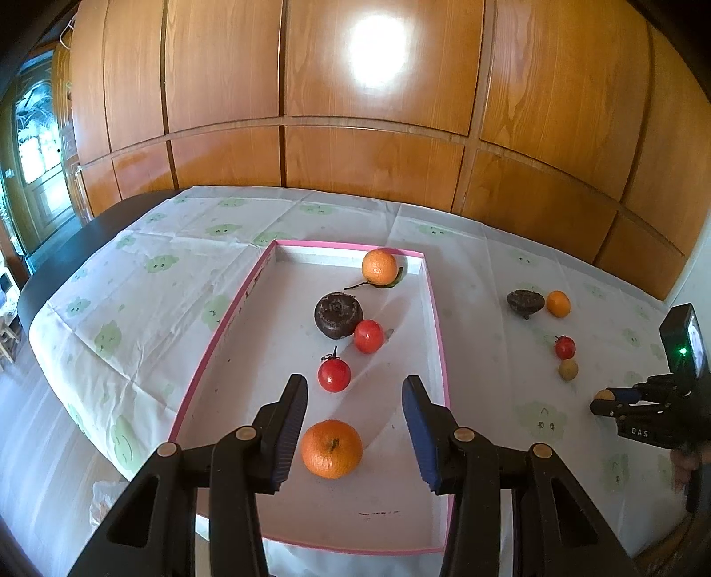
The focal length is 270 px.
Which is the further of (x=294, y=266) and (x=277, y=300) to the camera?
(x=294, y=266)

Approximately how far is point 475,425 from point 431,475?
0.522ft

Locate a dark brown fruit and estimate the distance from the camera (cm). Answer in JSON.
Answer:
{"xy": [337, 314], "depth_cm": 24.0}

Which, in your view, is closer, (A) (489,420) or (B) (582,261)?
(A) (489,420)

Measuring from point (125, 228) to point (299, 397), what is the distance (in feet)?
2.09

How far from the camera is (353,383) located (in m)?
0.22

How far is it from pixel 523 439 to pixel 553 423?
0.05 meters

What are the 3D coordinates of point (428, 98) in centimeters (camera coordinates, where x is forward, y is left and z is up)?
(36.7, -13.3, 37.9)

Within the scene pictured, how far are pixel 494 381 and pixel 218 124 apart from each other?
724 mm

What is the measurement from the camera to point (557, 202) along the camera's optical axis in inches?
16.23

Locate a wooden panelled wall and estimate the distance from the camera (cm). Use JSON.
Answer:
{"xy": [373, 147], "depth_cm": 46.0}

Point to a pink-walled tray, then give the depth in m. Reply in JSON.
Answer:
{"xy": [404, 326], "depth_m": 0.267}

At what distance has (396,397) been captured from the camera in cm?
21.1

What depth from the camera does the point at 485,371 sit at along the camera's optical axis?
0.775 ft

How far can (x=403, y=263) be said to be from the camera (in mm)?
321

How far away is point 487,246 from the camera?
16.24 inches

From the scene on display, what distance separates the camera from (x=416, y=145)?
1.438 feet

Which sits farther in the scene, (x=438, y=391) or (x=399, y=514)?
(x=438, y=391)

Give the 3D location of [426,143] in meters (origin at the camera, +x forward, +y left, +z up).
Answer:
(0.430, -0.137, 0.311)

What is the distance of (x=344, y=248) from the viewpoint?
0.32 metres
